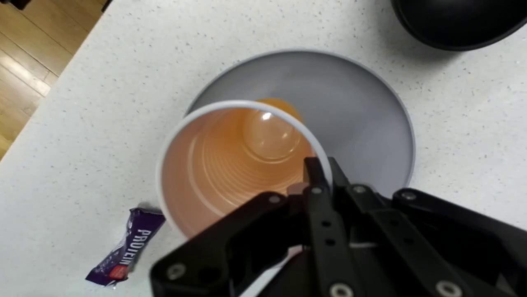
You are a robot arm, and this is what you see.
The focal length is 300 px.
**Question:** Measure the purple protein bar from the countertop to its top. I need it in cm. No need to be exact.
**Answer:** 3

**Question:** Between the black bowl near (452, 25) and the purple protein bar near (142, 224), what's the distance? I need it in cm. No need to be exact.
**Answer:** 38

